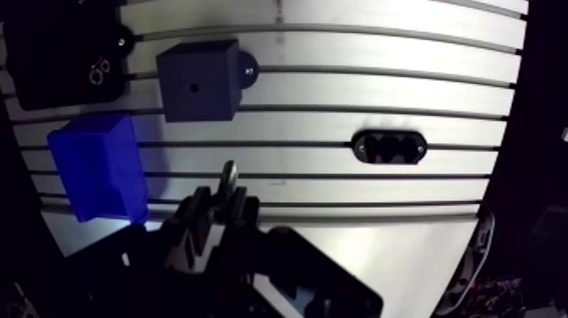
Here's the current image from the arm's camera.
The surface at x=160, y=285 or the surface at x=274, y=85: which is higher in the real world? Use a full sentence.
The one that's higher is the surface at x=160, y=285.
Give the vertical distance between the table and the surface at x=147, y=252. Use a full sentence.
Measured up from the table, the surface at x=147, y=252 is at 30.1 centimetres.
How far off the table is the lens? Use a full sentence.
The lens's height over the table is 37.4 centimetres.
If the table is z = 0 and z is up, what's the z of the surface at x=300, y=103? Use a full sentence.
Relative to the table, the height of the surface at x=300, y=103 is 0.0 centimetres.
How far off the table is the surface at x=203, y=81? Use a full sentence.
Measured up from the table, the surface at x=203, y=81 is at 6.9 centimetres.
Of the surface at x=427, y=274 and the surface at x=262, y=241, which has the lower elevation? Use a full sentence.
Of the surface at x=427, y=274 and the surface at x=262, y=241, the surface at x=427, y=274 is lower.
